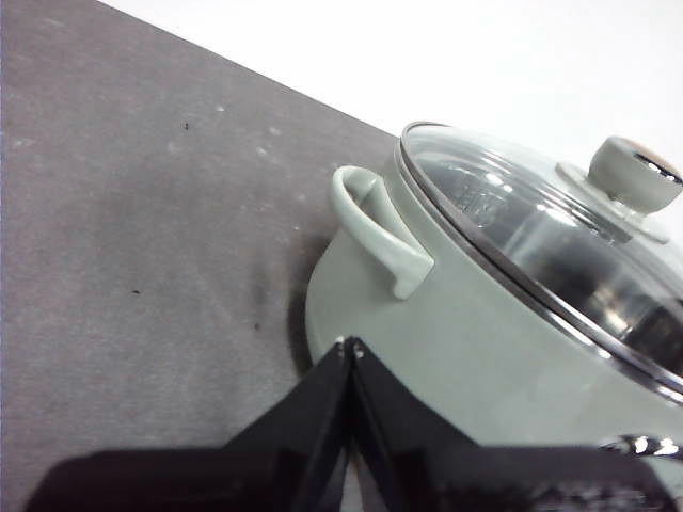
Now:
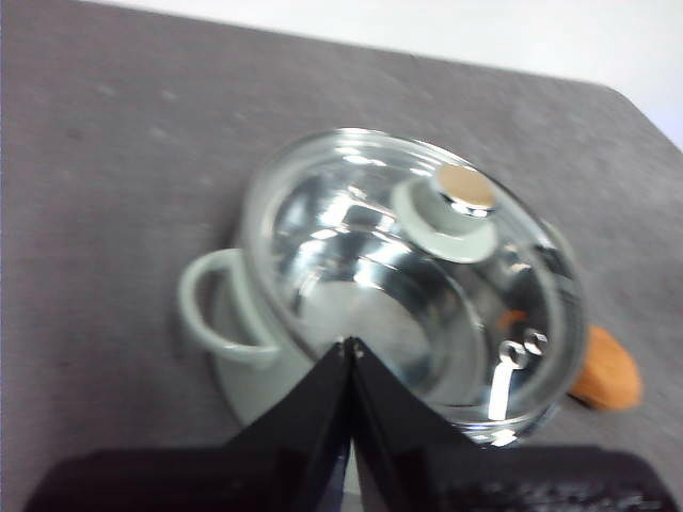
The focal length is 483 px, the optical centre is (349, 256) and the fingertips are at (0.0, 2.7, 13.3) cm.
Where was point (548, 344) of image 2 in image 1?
out of view
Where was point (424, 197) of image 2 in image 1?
[610, 154]
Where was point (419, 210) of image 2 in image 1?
[596, 175]
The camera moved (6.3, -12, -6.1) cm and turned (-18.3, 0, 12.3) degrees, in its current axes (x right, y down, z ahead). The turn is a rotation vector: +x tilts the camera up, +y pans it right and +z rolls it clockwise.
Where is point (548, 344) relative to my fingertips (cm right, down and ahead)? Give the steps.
Same point in image 1: out of view, so can't triangulate
Depth ~ 32.8 cm
Right of the camera = (x - centre x) * depth / focal length = (548 - 349) * 32.8 / 483 = 13.5 cm
Down from the camera = (y - centre y) * depth / focal length = (344 - 256) * 32.8 / 483 = 6.0 cm
Offset = (right, down, depth) - fingertips = (13.5, 6.0, 32.8) - (0.0, 2.7, 13.3) = (13.5, 3.3, 19.5) cm
If I closed now, would that point be between the fingertips? no
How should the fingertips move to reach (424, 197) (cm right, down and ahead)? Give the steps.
Same point in image 1: (610, 154)
Lens distortion: small
Corrected for the turn = (610, 154) rotated by (18.3, 0, -12.3) degrees = (600, -90)
Parallax in y = -90 - 197 = -287 px
Pixels from centre = -90 - 256 = -346 px
Depth = (focal length * move down - pixels from centre * move ahead) / parallax = (483 * (-12) - (-346) * (-6.1)) / (-287) = (-5796 - 2110.6) / (-287) = -7906.6 / (-287) = 27.5 cm
Right of the camera = (x - centre x) * depth / focal length = (424 - 349) * 27.5 / 483 = 4.3 cm
Down from the camera = (y - centre y) * depth / focal length = (197 - 256) * 27.5 / 483 = -3.4 cm
Offset = (right, down, depth) - fingertips = (4.3, -3.4, 27.5) - (0.0, 2.7, 13.3) = (4.3, -6.1, 14.2) cm
If I closed now, would that point be between the fingertips? no
